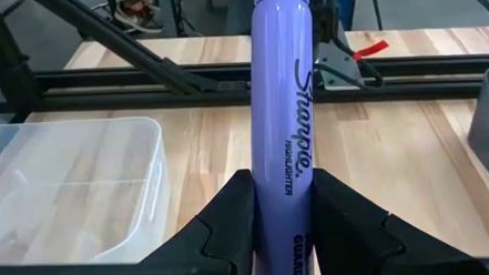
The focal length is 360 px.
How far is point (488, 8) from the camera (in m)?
2.445
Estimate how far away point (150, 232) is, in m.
0.293
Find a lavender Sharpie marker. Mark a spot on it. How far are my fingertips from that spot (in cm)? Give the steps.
Where the fingertips would meet: pixel (288, 189), depth ~ 10.9 cm
Lavender Sharpie marker: pixel (283, 131), depth ~ 9.2 cm
Forward = object depth - fingertip depth = 9.2 - 10.9 = -1.7 cm
Right of the fingertips ~ -0.3 cm
Down from the fingertips ~ -1.8 cm
Distance = sqrt(forward**2 + right**2 + down**2) = sqrt((-1.7)**2 + (-0.3)**2 + (-1.8)**2) = 2.5 cm
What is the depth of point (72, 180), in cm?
39.3
